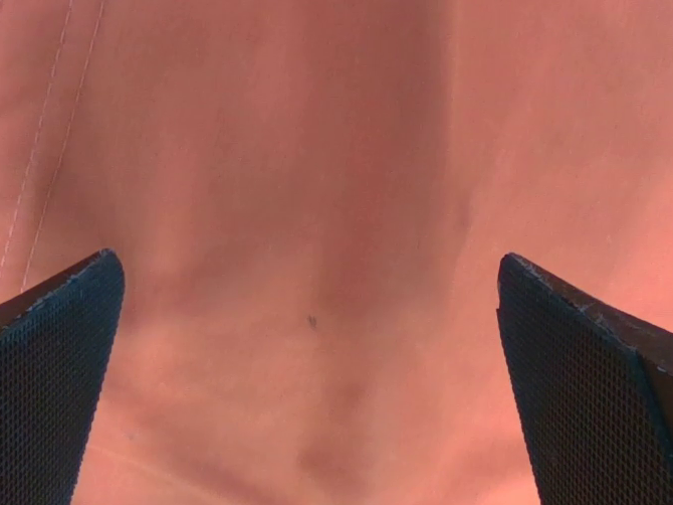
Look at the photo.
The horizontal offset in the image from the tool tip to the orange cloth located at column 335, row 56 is 0.006 m to the right.
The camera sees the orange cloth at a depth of 0.146 m.
